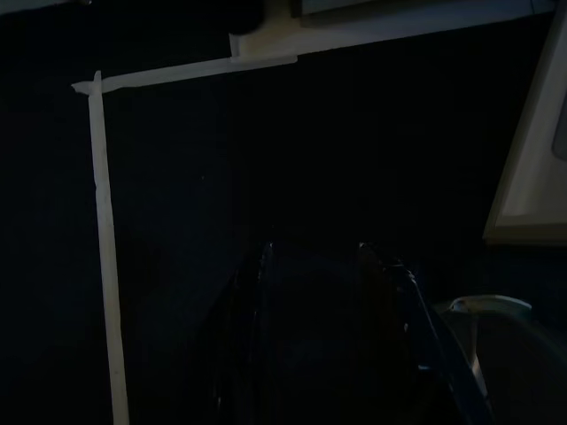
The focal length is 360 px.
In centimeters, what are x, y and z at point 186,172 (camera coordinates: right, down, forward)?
(-14.1, -5.5, 50.2)

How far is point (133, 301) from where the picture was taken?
19.25 inches

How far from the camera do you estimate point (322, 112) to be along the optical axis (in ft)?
1.62

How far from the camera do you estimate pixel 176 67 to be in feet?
1.71

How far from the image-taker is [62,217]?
516 millimetres

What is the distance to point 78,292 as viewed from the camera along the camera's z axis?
501 millimetres

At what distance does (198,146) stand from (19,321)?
1.163ft

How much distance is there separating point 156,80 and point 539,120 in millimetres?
510

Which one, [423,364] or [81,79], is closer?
[423,364]

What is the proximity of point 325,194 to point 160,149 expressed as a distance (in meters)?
0.24

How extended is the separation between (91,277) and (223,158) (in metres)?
0.25

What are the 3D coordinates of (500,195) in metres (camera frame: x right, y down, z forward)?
(0.265, -0.020, 0.446)

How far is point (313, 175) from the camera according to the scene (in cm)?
48.5

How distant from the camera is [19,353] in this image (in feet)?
1.64

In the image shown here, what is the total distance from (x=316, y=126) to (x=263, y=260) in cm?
41.7

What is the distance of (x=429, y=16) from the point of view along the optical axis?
0.49m

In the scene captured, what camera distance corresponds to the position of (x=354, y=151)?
1.588ft

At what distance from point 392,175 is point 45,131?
509 mm

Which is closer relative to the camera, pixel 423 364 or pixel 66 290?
pixel 423 364

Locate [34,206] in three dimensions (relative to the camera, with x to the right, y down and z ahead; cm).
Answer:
(-37.1, -0.7, 52.3)
